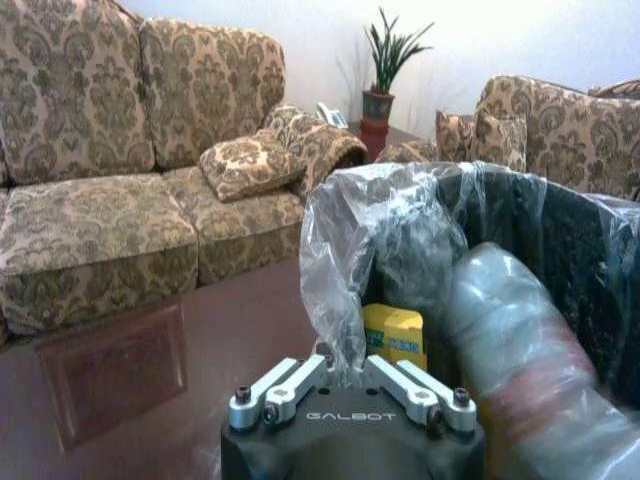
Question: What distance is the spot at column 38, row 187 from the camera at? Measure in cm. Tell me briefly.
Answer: The z-distance from the camera to the spot at column 38, row 187 is 128.1 cm.

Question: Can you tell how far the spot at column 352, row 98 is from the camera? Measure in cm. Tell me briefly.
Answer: The spot at column 352, row 98 has a depth from the camera of 266.5 cm.

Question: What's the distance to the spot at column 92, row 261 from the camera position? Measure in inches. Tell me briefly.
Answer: The spot at column 92, row 261 has a depth from the camera of 39.4 in.

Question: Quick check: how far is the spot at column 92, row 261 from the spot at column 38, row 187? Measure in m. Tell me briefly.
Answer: The spot at column 92, row 261 and the spot at column 38, row 187 are 0.540 m apart.

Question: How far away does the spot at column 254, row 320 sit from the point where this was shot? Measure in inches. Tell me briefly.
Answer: The spot at column 254, row 320 is at a depth of 32.0 in.

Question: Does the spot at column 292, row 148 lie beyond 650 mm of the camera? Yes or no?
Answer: yes

